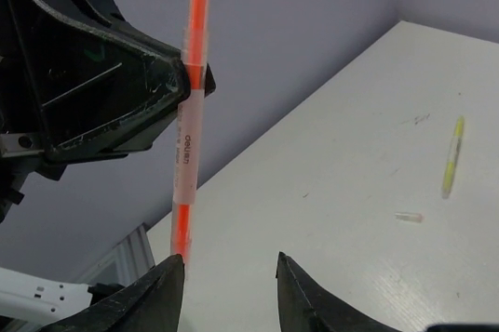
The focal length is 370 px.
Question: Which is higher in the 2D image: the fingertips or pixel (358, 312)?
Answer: the fingertips

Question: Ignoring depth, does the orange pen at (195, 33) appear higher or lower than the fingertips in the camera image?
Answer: higher

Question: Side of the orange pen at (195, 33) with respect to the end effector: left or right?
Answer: left

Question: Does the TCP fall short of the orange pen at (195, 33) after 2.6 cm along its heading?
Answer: yes

